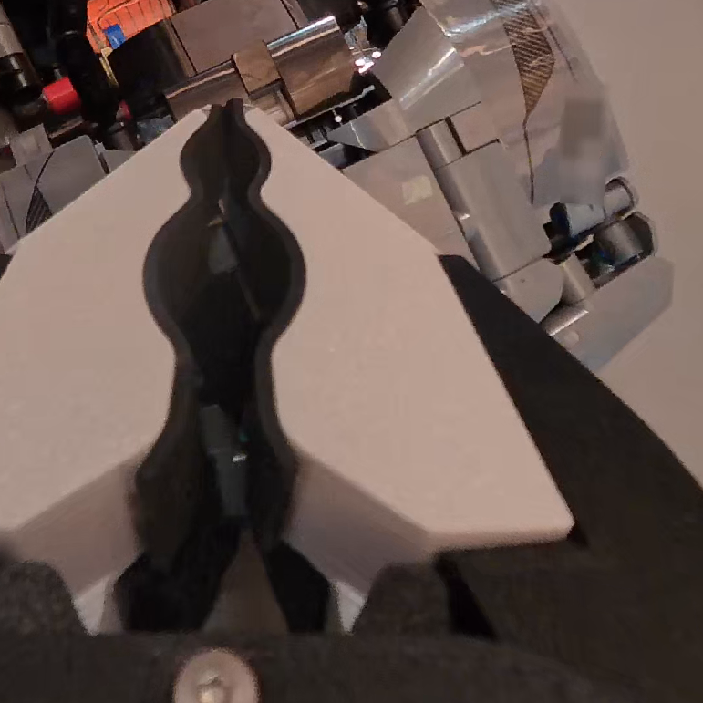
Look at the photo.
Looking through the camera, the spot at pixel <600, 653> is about 0.066 metres away.
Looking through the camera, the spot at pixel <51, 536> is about 0.066 metres away.
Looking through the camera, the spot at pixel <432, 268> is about 0.097 metres away.
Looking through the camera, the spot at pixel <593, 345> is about 0.158 metres away.
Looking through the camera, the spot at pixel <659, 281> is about 0.162 metres away.
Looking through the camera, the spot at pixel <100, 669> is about 0.055 metres away.
